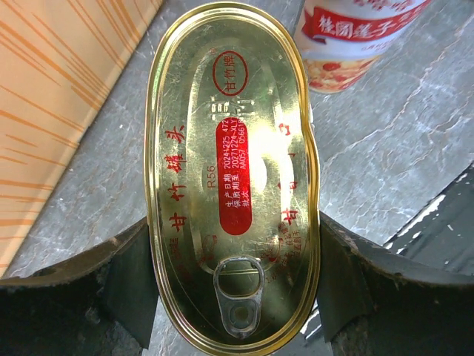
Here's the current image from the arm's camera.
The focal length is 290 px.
The red label seen at (x=231, y=131) has a width of 1.2 cm.
At full length, the red label seen at (x=231, y=131) measures close to 4.7 cm.
Comparing how far the white-lidded can seen at (x=341, y=35) and the oval gold can seen at (x=232, y=167) are from the camera, the nearer is the oval gold can.
The distance of the white-lidded can seen at (x=341, y=35) from the red label seen at (x=231, y=131) is about 8.9 cm.
